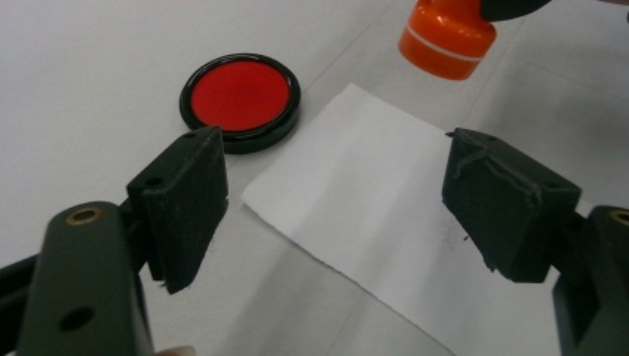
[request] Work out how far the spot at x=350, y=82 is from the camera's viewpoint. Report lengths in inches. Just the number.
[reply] 8.2
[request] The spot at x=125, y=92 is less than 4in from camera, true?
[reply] nope
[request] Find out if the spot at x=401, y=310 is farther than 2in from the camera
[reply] yep
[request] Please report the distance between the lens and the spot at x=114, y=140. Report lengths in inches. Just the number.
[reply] 7.2
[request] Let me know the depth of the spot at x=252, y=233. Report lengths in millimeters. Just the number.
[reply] 155
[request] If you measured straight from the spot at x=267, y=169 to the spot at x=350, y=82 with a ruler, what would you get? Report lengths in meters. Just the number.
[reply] 0.084
